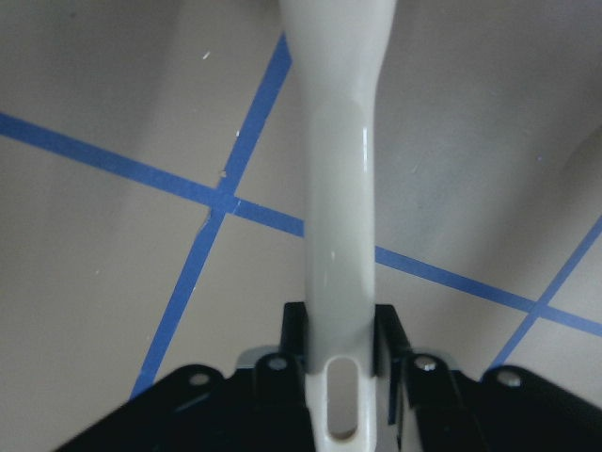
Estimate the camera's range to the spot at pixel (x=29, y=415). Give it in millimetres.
260 mm

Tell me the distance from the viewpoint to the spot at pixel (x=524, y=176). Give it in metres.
0.263 m

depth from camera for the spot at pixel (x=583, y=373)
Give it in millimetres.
351 mm

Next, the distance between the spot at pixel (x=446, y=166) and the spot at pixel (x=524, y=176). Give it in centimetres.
5.3 cm

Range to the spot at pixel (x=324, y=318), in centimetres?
14.3 cm

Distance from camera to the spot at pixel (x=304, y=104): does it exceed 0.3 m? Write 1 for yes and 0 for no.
0

